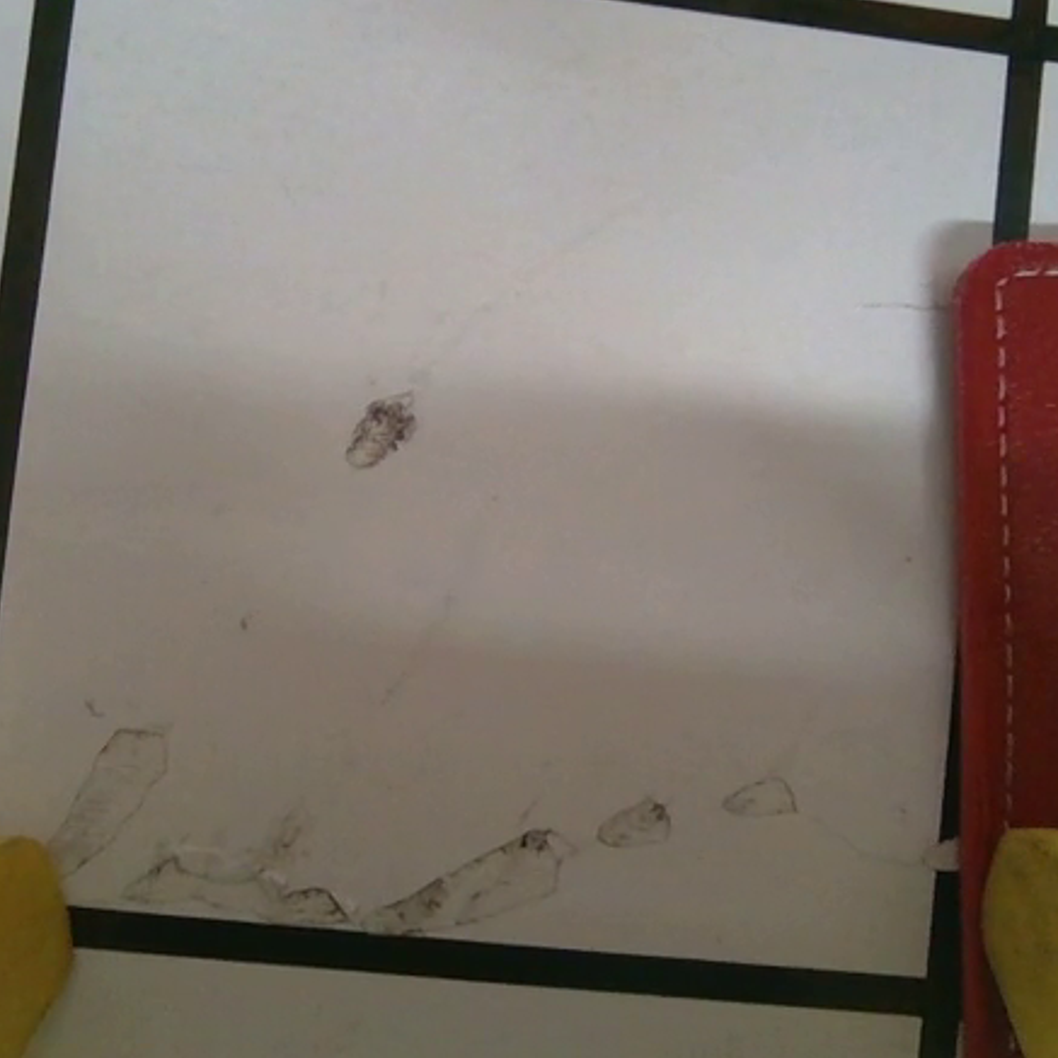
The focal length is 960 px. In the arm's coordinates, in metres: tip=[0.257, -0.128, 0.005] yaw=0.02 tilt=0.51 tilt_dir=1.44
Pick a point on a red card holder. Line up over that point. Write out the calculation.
Red card holder: pixel (1032, 410)
Spot straight below the gripper: (512, 871)
Error right in the image ≈ 0.051 m
Error up in the image ≈ 0.046 m
Image right, in the arm's axes = (cos(yaw), sin(yaw)) = (cos(0.02), sin(0.02)) = (1.000, 0.020)
Image up, in the arm's axes = (-sin(yaw), cos(yaw)) = (-0.020, 1.000)
Move = error right × image right + error up × image up = 0.051 × (1.000, 0.020) + 0.046 × (-0.020, 1.000) = (0.050, 0.047) m
New position = tip + move = (0.257, -0.128) + (0.050, 0.047) = (0.307, -0.081) m
Length of the move = √(0.050² + 0.047²) = 0.069 m
Already lined up (within 0.02 m)? 0.069 ≥ 0.02, so no
